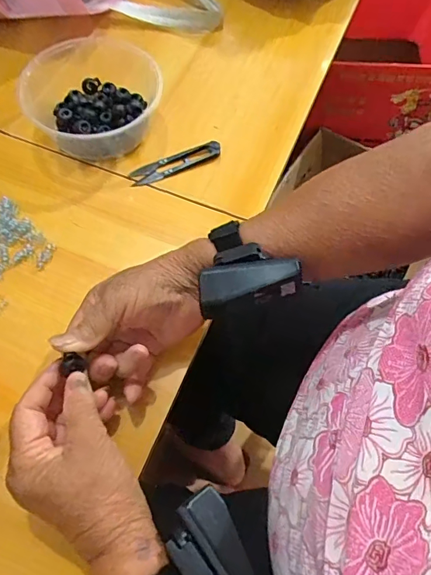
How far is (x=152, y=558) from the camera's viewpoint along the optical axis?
26.4 cm

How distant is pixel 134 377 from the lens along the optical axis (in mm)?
358

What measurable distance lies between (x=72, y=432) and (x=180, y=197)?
25.9 cm

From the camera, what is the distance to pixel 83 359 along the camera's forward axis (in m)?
0.340

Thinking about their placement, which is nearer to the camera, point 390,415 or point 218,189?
point 390,415

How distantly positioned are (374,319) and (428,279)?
0.375 ft

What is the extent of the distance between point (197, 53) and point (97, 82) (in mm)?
147

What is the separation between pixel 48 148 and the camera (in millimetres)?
482

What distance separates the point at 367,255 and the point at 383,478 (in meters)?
0.150

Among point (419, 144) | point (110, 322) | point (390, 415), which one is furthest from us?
point (110, 322)

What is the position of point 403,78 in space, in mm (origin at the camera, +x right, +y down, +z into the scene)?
(333, -369, 788)

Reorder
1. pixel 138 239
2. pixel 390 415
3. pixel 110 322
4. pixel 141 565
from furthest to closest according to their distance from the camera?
pixel 138 239
pixel 110 322
pixel 141 565
pixel 390 415

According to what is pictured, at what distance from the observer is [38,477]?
28.2 centimetres

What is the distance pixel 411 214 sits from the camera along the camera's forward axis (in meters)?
0.285

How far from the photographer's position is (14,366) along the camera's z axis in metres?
0.384

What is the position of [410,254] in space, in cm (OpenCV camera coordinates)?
(13.4, -2.3, 30.7)

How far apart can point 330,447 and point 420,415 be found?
0.080 m

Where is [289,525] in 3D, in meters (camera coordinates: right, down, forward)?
(0.049, 0.158, 0.296)

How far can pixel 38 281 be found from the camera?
0.417 meters

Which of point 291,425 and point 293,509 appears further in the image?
point 291,425

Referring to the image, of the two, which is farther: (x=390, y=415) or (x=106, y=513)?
(x=106, y=513)

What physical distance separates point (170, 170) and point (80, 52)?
16.5 cm

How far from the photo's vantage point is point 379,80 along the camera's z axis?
2.625ft
